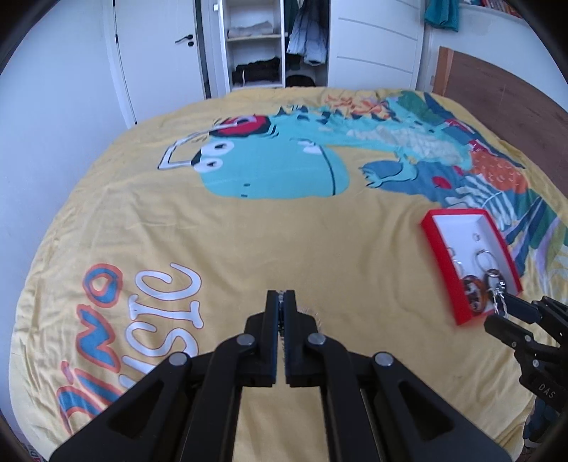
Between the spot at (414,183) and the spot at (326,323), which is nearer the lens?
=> spot at (326,323)
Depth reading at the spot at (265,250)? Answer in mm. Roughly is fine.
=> 324
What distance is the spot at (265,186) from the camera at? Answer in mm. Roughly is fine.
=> 416
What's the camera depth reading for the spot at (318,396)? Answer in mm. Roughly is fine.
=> 199
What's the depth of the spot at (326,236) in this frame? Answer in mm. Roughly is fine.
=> 337
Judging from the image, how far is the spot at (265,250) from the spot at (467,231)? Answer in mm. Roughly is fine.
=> 416
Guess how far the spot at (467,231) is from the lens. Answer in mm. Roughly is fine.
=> 333
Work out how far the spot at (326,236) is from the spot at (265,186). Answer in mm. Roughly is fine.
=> 163
